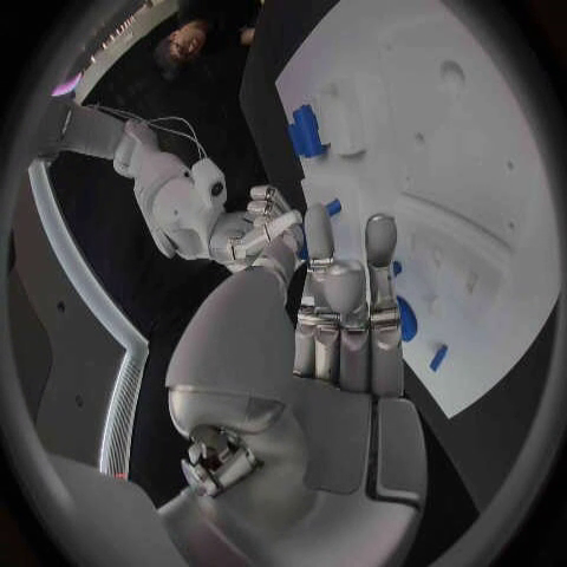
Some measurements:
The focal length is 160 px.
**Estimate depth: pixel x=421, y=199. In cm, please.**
10.2 cm

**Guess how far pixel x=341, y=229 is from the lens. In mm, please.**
251 mm

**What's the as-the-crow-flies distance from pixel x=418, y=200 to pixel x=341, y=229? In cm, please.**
14.6 cm

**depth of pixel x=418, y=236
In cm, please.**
12.1 cm

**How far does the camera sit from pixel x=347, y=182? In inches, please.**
7.6 in

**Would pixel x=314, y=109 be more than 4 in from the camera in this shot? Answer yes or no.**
yes

